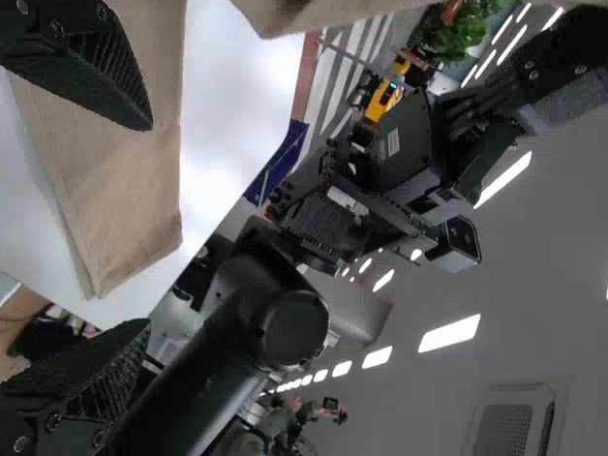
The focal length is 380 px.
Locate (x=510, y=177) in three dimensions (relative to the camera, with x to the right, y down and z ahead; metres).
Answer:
(2.805, -0.684, 5.131)

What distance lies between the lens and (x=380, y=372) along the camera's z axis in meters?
5.520

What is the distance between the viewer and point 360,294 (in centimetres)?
724.0

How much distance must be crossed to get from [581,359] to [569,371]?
4.09 inches

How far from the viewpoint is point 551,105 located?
0.657 ft

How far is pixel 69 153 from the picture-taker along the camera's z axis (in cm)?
32.6

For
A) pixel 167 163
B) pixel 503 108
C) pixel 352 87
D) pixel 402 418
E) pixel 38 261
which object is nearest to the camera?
pixel 503 108

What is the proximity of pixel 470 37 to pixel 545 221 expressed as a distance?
25.968 feet

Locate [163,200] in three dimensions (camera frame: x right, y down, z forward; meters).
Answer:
(-0.195, -0.038, 0.524)

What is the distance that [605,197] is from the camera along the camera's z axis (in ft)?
9.964

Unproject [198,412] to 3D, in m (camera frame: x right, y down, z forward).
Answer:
(-0.084, 0.148, 0.304)

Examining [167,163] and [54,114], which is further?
[167,163]

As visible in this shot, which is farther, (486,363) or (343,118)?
(343,118)

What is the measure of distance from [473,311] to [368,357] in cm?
266.0

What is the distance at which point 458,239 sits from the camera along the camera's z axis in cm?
33.6

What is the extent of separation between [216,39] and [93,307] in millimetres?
393

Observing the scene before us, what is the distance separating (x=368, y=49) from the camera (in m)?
5.726

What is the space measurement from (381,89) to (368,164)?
7.312m

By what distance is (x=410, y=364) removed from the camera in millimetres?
4741

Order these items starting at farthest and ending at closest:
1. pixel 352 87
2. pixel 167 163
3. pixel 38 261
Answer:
pixel 352 87 → pixel 167 163 → pixel 38 261

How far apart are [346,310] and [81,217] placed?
676.2cm

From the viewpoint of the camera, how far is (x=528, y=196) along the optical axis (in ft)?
14.370

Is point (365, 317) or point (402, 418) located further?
point (365, 317)
